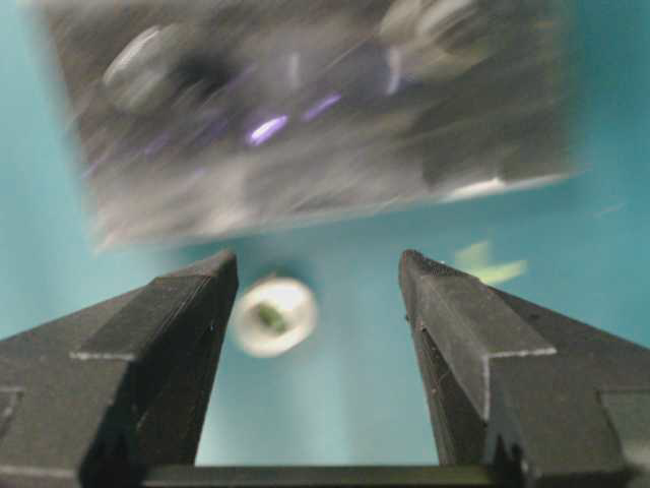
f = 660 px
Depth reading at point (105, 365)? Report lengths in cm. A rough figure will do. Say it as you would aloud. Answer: Nine centimetres
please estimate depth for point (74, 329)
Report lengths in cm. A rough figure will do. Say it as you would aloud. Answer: Ten centimetres
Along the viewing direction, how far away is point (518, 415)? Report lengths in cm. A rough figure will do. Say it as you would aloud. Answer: Eight centimetres
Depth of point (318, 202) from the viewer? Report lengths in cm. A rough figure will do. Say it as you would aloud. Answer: Twenty centimetres
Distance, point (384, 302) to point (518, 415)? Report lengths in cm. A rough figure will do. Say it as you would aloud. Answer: Fifteen centimetres
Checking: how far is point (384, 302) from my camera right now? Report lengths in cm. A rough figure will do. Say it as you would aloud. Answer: Twenty-three centimetres
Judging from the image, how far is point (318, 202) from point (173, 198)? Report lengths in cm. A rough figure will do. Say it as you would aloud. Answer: Four centimetres
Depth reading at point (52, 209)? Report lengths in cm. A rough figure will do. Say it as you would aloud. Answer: Twenty-three centimetres
